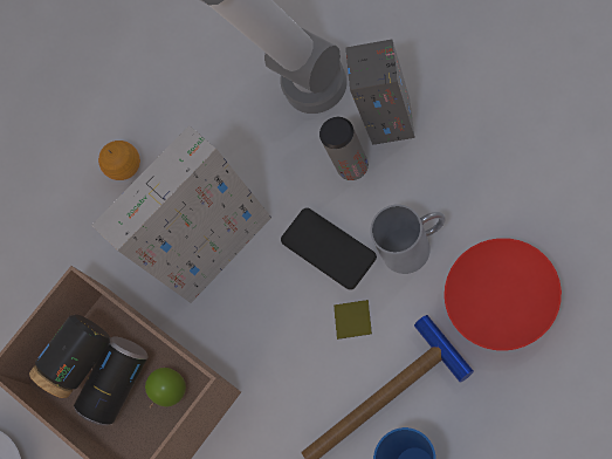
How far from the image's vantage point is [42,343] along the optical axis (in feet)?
4.900

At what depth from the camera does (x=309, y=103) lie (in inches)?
60.70

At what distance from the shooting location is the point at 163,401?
55.66 inches

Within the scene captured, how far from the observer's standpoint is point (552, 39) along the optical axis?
4.966 ft

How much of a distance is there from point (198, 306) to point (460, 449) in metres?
0.475

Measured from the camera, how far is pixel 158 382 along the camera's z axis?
141.2 centimetres

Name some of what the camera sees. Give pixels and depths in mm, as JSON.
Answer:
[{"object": "mug", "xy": [401, 234], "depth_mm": 1460}, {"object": "phone", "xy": [328, 248], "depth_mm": 1477}, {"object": "hammer", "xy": [394, 388], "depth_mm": 1361}, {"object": "jar", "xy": [69, 356], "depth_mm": 1369}]

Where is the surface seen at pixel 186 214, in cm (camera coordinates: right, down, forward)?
(-16.7, -2.0, 132.9)

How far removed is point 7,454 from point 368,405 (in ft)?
1.893

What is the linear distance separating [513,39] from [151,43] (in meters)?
0.642

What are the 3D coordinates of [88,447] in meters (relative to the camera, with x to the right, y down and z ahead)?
(-0.319, 0.322, 1.395)

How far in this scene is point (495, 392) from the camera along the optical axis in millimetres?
1347

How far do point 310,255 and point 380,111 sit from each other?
0.254 m

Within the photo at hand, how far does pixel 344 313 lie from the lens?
4.728 feet

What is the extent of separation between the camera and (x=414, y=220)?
140.7cm
